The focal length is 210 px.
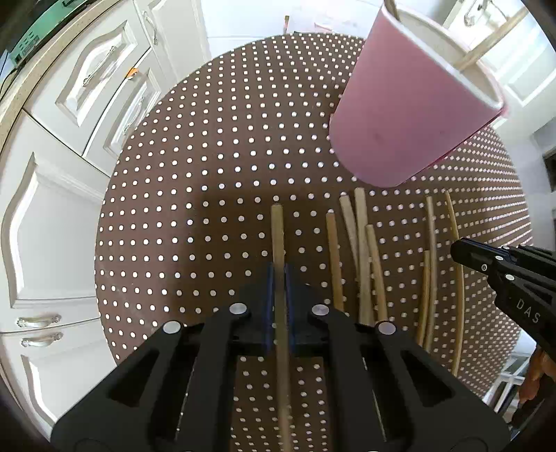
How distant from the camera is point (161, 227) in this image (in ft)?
0.427

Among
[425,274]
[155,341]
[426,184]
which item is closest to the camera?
[155,341]

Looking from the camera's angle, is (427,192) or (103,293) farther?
(427,192)

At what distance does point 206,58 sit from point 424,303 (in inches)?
46.54

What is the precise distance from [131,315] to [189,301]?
5.2 centimetres

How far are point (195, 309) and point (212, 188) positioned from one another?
81 mm

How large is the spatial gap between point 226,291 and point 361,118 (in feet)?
0.429

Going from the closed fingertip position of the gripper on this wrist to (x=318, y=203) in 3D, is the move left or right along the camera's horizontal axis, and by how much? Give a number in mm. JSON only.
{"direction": "right", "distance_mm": 26}

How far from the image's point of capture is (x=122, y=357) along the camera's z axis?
0.103 m

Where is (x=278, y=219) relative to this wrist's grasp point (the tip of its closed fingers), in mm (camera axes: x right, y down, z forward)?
(0, -32, 3)

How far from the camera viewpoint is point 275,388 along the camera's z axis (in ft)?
0.358

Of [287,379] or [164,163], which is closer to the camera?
[287,379]

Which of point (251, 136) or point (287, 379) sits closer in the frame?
point (287, 379)

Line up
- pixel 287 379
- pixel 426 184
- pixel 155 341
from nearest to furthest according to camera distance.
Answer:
pixel 155 341, pixel 287 379, pixel 426 184

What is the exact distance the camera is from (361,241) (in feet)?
0.420

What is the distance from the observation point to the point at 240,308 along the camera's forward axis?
0.072 metres

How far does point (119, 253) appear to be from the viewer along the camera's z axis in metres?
0.123

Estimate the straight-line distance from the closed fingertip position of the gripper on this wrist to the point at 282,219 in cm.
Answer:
3.2

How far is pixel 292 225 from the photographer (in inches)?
5.36

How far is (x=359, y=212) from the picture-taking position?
13.2 centimetres

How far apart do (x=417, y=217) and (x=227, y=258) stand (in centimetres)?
14.4

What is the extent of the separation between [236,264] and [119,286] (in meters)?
0.093

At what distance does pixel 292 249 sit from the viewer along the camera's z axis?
0.133 metres

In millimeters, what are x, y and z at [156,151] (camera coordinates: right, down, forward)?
(-97, -50, 143)

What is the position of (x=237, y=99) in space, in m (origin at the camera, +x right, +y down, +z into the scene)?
(-0.035, -0.096, 0.158)

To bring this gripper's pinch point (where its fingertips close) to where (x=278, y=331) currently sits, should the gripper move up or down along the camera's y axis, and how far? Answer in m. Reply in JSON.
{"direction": "down", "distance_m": 0.037}

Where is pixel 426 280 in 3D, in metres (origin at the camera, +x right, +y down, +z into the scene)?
(0.112, 0.050, 0.130)
